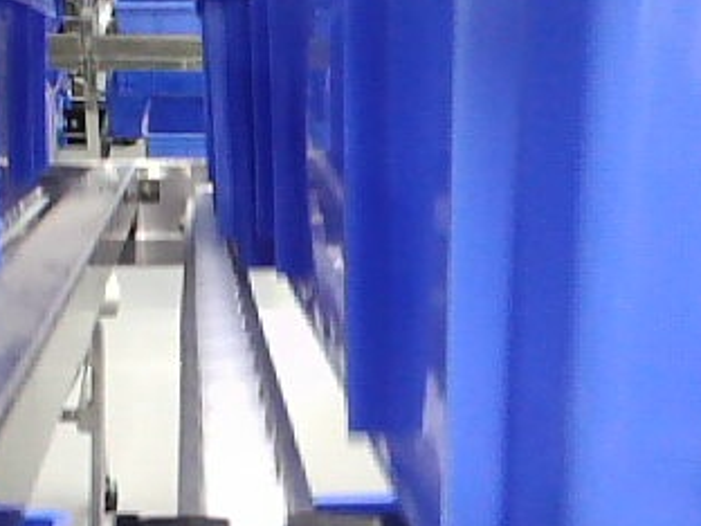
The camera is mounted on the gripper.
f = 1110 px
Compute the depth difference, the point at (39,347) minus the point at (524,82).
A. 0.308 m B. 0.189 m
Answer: B
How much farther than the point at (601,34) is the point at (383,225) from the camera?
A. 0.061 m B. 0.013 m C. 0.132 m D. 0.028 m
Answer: C
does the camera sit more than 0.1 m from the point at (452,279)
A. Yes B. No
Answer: A
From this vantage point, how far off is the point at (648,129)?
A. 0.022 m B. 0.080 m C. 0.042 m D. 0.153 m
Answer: D
